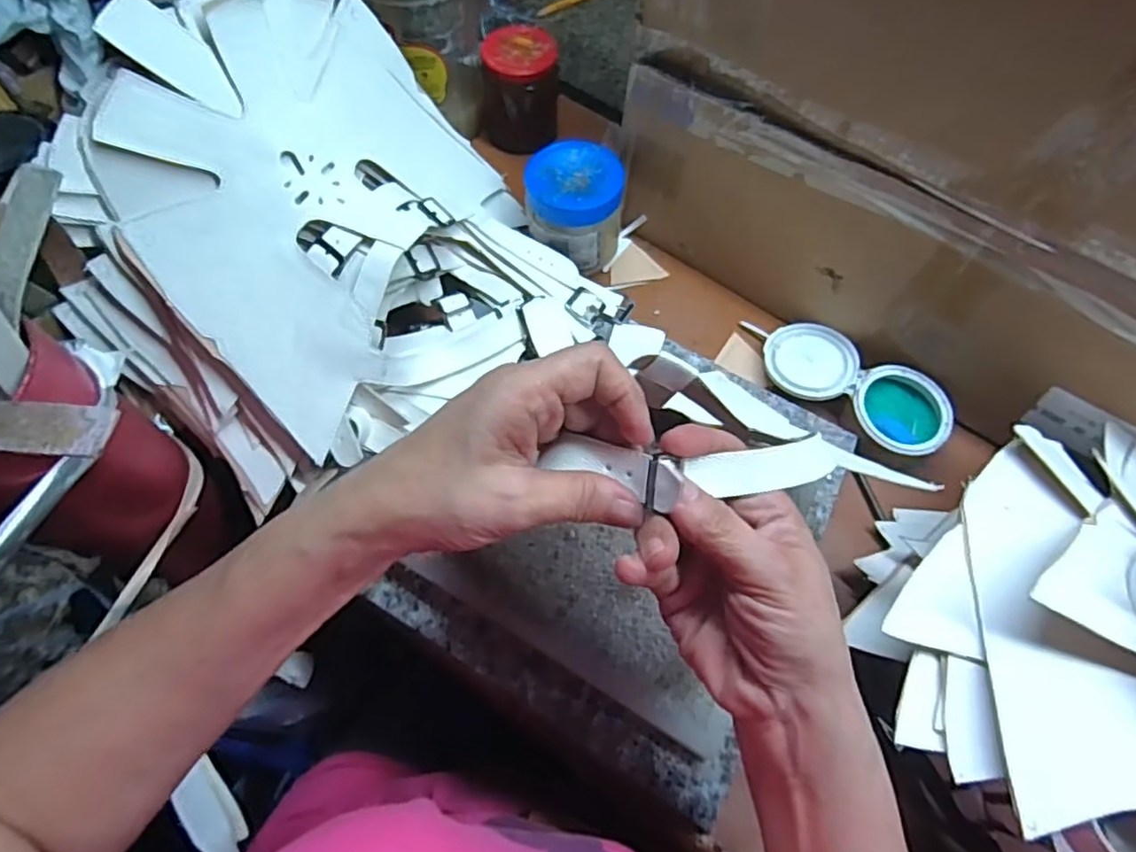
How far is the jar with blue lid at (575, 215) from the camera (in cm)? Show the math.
Opposite edges: (584, 140), (584, 275)
True span: about 10.7 cm
Apparent span = 275 - 140 = 135 px
Focal length: about 660 px
Distance = focal length * true span / apparent span = 660 * 10.7 / 135 = 52.3 cm
